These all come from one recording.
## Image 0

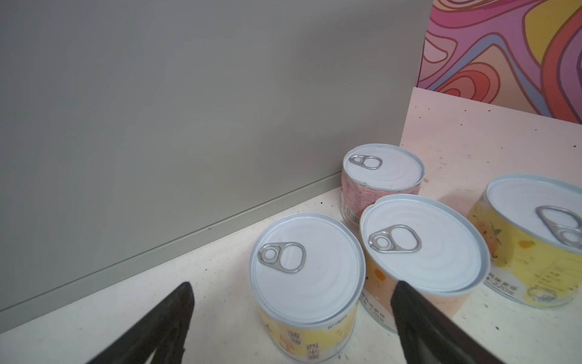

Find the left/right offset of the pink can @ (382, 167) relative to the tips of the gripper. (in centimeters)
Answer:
right by 9.1 centimeters
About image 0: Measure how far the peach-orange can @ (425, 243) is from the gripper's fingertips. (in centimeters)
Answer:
9.8 centimeters
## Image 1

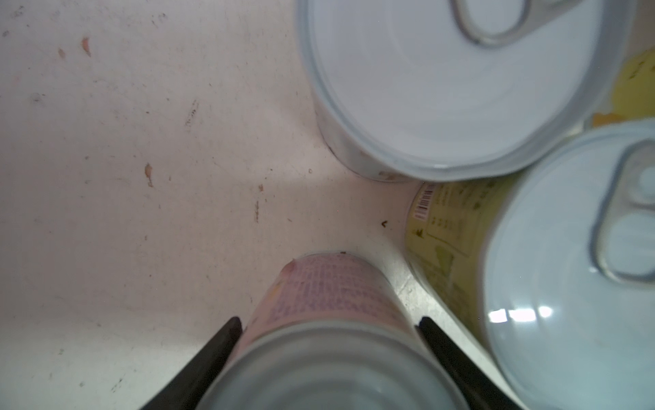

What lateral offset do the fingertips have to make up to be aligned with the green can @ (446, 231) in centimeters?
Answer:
right by 4.0 centimeters
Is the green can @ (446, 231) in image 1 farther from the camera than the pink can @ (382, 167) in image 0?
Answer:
no
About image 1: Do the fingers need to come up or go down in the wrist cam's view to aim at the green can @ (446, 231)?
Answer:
up
